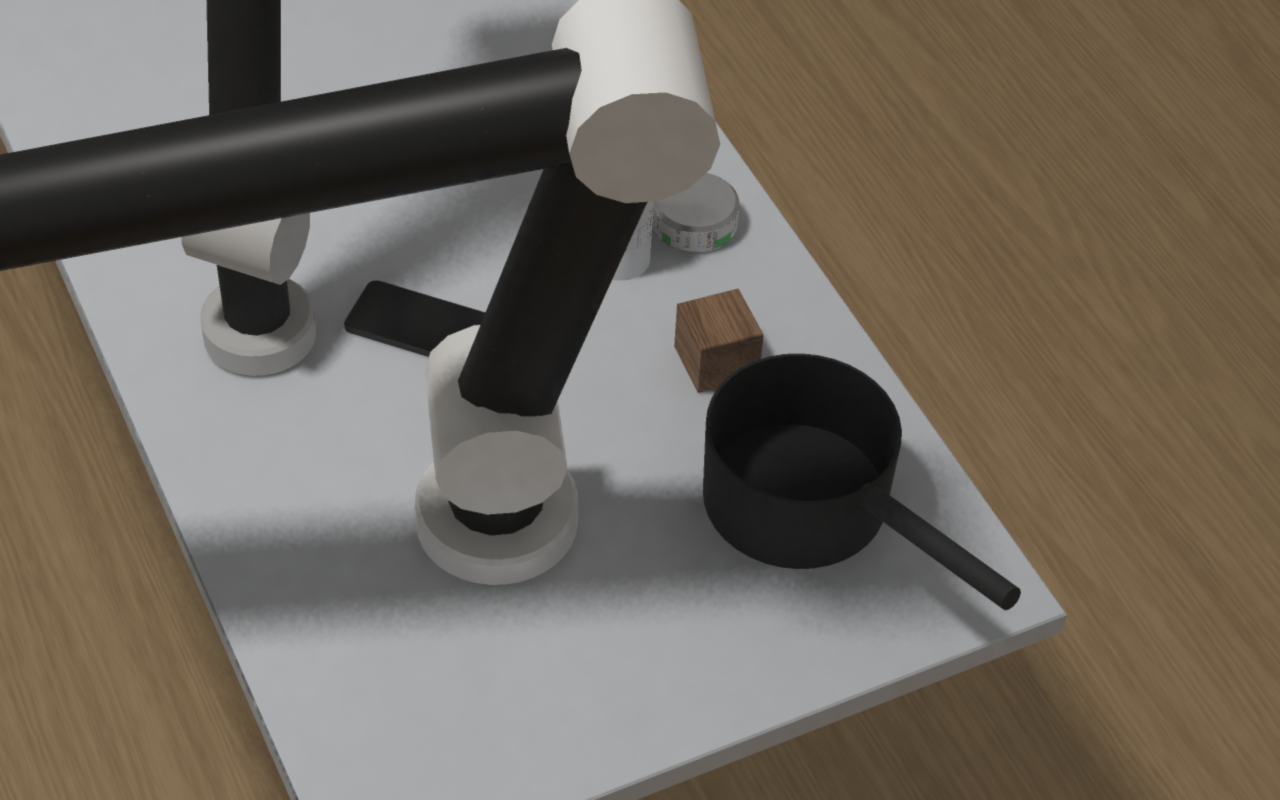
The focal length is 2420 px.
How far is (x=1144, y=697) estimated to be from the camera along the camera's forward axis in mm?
2847

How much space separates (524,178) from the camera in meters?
2.417

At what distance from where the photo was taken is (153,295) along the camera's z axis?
2.296 meters

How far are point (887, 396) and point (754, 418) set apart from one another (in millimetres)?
138

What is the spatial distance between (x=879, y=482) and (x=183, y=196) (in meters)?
0.657

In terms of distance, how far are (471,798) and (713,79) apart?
178.0 cm

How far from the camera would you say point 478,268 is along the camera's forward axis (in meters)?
2.334

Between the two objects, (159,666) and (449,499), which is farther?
(159,666)

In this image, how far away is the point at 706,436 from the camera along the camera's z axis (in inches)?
82.21

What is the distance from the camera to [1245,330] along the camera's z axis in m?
3.237

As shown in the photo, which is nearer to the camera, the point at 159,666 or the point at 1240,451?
the point at 159,666

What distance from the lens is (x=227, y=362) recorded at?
2.225m

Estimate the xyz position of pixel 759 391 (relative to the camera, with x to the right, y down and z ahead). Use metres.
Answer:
(0.107, -0.008, 2.169)

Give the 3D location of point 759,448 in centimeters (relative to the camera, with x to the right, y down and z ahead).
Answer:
(10.8, 4.4, 219.3)

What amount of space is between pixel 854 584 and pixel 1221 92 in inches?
67.06

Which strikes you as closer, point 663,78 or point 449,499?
point 663,78

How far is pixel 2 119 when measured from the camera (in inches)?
96.33
